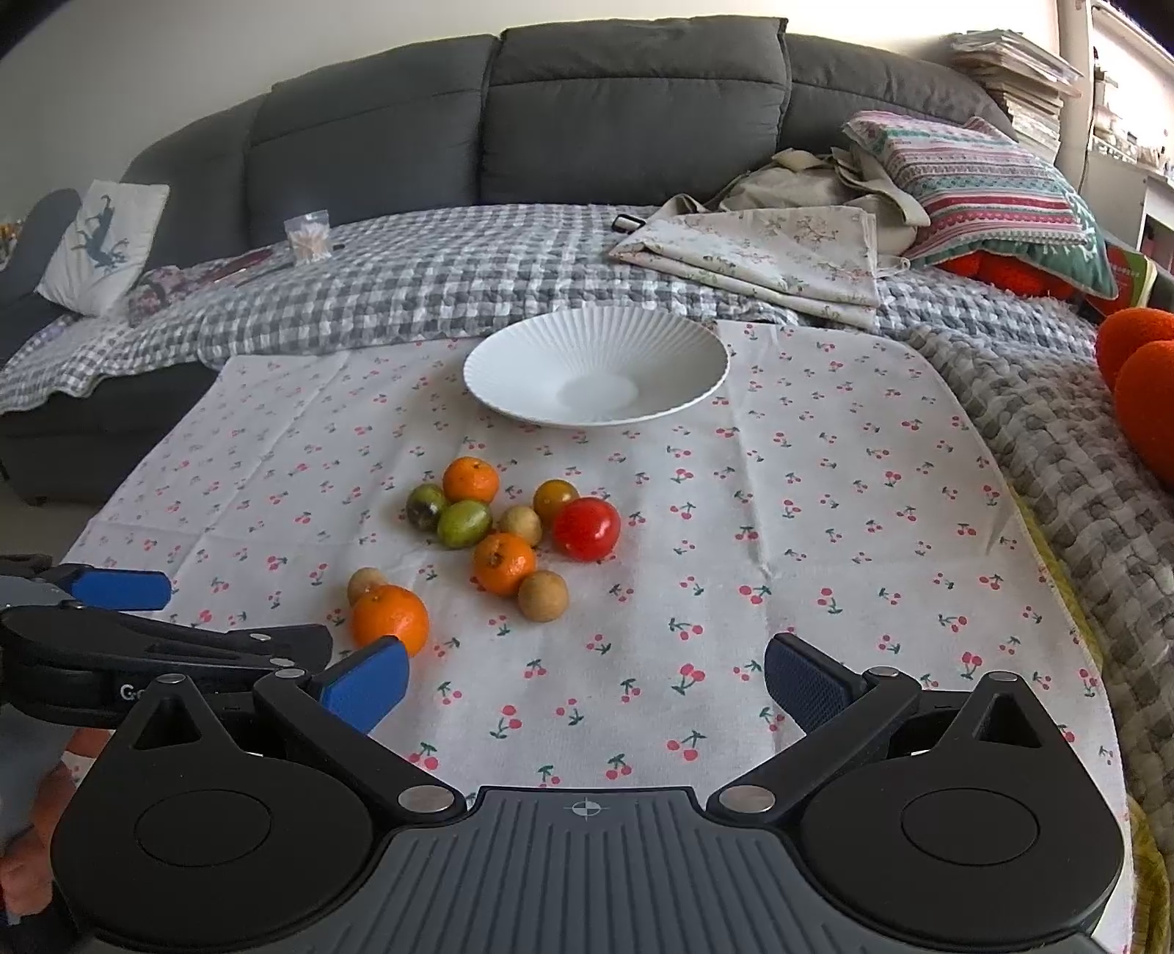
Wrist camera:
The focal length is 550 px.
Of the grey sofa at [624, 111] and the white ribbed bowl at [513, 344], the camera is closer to the white ribbed bowl.
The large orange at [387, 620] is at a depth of 0.25 m.
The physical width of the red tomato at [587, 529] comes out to 0.04 m.
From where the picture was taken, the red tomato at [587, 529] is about 0.31 m away.
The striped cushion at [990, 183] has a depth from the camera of 0.49 m.
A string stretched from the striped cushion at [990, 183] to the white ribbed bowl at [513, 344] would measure 0.68 m.
